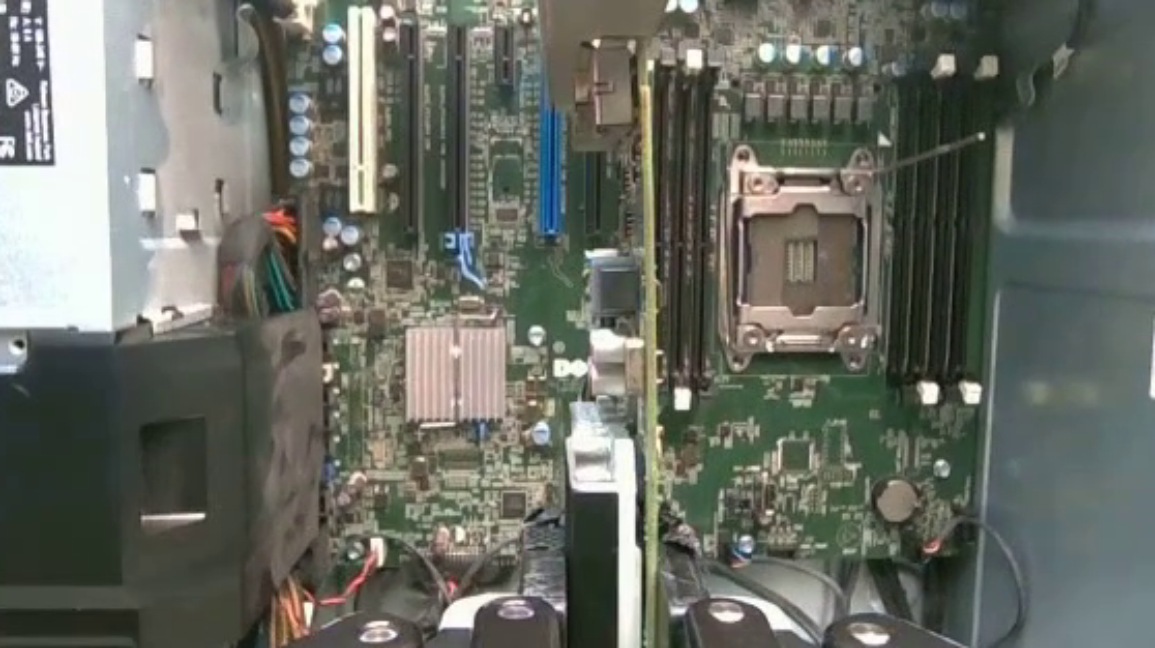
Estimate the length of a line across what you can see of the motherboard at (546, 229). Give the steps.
Actual span ≈ 31.0 cm
Opposite edges: (307, 233), (985, 223)
Span in pixels = sqrt((985 - 307)^2 + (233 - 223)^2) = 678 px
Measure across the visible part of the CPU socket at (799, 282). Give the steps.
Actual span ≈ 8.4 cm
Opposite edges: (798, 352), (802, 168)
Span in pixels = sqrt((802 - 798)^2 + (352 - 168)^2) = 184 px
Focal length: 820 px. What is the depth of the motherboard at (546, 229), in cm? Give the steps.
Distance = focal length * actual span / span in pixels = 820 * 31.0 / 678 = 37.5 cm
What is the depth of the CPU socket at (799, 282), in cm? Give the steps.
Distance = focal length * actual span / span in pixels = 820 * 8.4 / 184 = 37.4 cm
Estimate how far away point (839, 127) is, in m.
0.37
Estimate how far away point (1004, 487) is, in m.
0.37
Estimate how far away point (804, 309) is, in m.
0.38
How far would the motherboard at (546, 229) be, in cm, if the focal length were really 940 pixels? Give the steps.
Distance = focal length * actual span / span in pixels = 940 * 31.0 / 678 = 43.0 cm
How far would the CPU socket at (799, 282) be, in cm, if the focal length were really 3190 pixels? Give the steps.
Distance = focal length * actual span / span in pixels = 3190 * 8.4 / 184 = 145.6 cm
